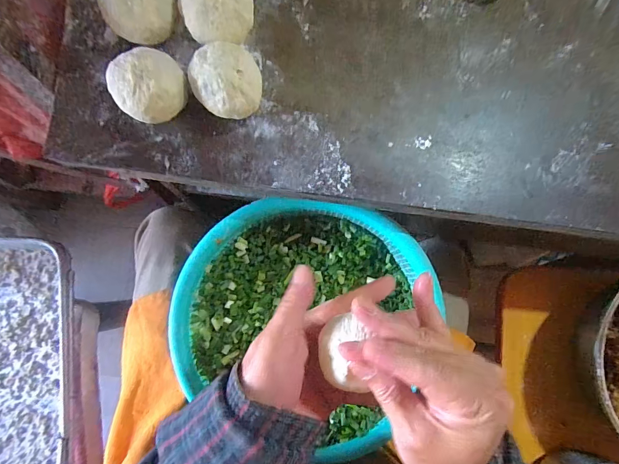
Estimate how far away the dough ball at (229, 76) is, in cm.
29.0
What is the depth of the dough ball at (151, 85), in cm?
28.4
